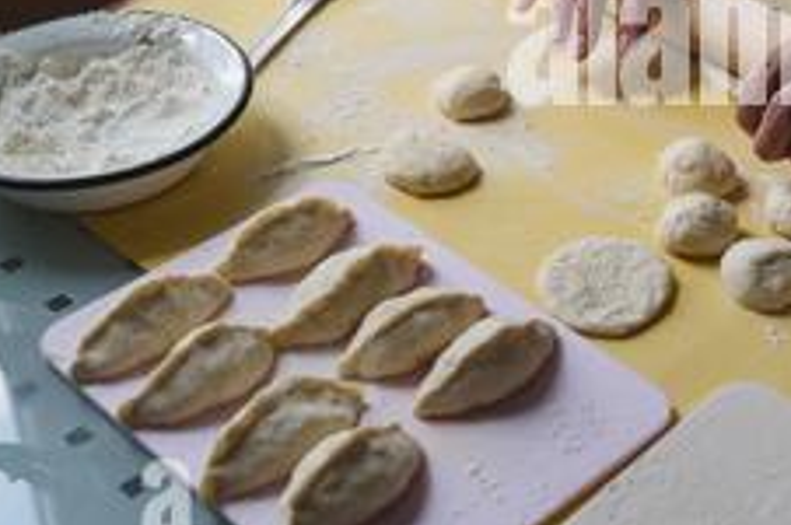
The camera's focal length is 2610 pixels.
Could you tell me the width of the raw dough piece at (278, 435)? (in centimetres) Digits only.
4.3
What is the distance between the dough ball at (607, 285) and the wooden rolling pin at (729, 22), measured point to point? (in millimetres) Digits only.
245
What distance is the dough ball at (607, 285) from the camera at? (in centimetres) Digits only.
152.9
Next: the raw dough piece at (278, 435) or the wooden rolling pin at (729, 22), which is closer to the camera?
raw dough piece
